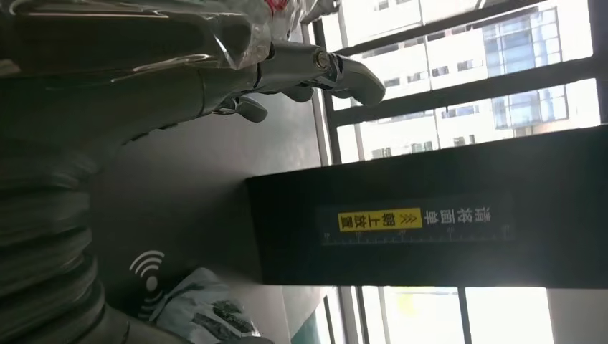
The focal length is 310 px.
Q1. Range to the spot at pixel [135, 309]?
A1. 9.9 inches.

